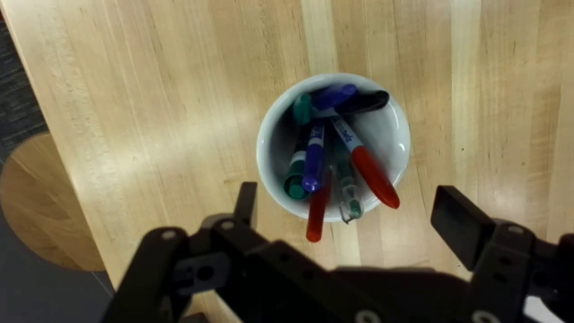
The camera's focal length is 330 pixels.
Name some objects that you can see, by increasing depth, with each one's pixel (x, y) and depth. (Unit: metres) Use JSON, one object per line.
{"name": "blue marker", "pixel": [313, 172], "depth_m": 0.176}
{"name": "green marker", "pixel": [293, 182], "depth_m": 0.186}
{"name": "green marker", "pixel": [302, 106], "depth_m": 0.192}
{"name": "blue marker", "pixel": [331, 96], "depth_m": 0.193}
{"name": "red marker", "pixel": [376, 178], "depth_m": 0.195}
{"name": "green marker", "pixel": [351, 207], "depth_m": 0.196}
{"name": "white bowl", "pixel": [385, 132], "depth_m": 0.208}
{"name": "round wooden stool", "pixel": [38, 200], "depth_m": 0.699}

